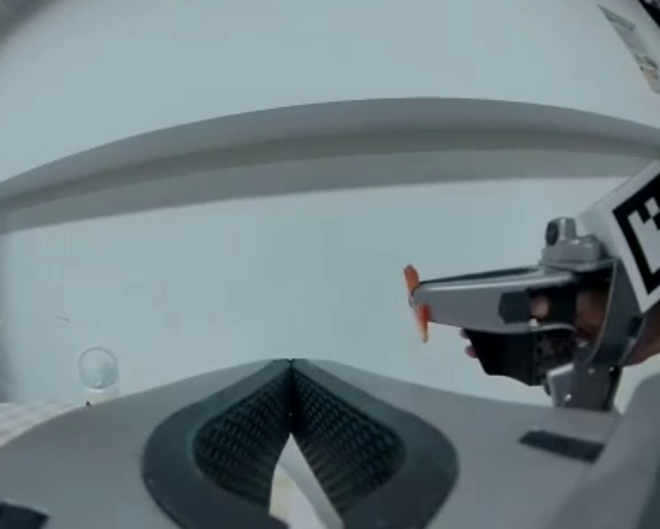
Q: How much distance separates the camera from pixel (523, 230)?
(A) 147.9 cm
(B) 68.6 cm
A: B
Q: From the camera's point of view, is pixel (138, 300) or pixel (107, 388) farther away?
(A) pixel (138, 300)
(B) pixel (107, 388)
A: A
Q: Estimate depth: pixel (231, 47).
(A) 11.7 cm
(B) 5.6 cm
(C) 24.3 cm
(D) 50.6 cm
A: D
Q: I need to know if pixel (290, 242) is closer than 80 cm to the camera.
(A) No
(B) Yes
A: B
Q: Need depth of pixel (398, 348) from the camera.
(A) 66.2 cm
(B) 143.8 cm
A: A
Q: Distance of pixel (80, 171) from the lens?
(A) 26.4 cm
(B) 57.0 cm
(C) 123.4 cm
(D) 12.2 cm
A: B
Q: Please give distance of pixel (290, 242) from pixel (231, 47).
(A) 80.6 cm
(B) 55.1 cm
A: B
